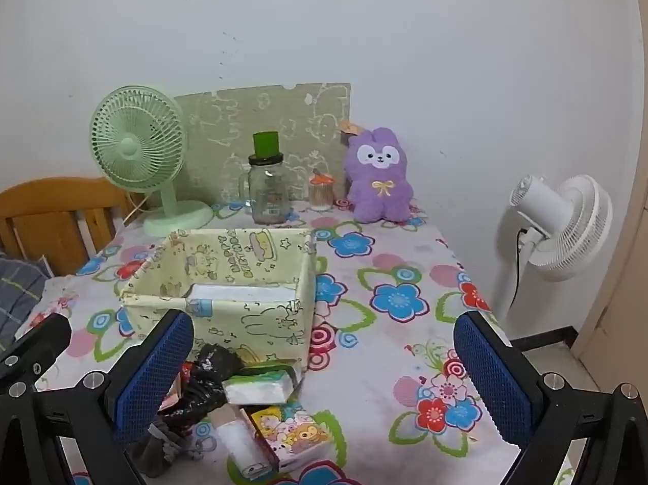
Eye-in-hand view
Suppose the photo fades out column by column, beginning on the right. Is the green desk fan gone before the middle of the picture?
No
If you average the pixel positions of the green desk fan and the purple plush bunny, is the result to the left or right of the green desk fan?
Right
